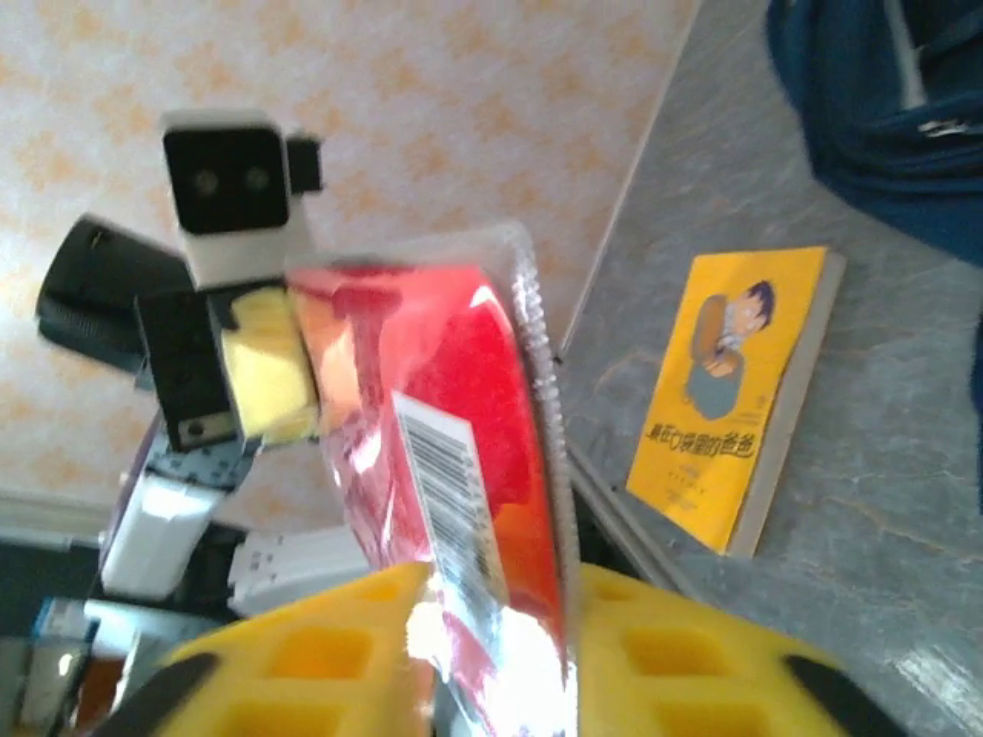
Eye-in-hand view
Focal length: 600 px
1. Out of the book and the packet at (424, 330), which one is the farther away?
book
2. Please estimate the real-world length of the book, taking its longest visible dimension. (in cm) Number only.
21.0
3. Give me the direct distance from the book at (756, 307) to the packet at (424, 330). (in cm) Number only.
39.2
